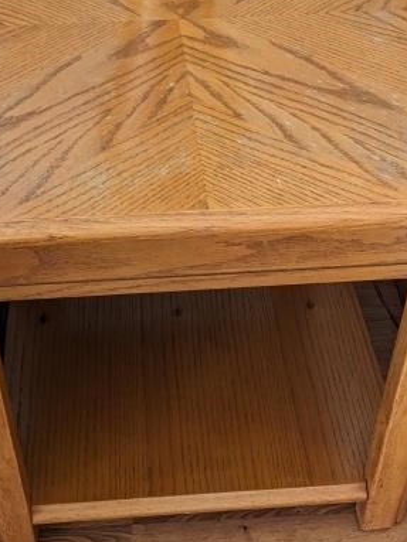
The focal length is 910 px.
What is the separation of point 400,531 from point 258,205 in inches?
22.1

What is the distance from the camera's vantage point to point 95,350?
121 centimetres

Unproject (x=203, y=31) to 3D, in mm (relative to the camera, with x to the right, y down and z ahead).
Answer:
(0, -243, 917)

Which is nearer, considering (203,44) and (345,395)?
(203,44)

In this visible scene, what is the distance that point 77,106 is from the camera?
822 mm

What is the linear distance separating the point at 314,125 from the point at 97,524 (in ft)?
1.91

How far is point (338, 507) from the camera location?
44.5 inches

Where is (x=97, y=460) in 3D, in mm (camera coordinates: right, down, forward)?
(-127, 226, 1076)

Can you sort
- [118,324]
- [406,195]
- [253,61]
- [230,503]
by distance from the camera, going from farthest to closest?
[118,324], [230,503], [253,61], [406,195]

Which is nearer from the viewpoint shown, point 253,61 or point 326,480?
point 253,61

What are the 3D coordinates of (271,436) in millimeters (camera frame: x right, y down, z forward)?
(82, 202, 1111)

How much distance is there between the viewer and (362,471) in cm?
107

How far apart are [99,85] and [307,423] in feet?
1.66

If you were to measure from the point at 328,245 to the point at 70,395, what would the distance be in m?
0.49

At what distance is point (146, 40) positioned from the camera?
0.91 m

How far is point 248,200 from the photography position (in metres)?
0.73

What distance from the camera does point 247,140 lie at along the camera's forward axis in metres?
0.79

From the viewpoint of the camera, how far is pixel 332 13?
0.94 meters

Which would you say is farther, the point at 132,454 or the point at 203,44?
the point at 132,454

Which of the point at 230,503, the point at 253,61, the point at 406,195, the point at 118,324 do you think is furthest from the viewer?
the point at 118,324

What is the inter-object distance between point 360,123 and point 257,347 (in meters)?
0.48

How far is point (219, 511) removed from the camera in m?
1.09

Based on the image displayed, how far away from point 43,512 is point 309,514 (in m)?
0.33
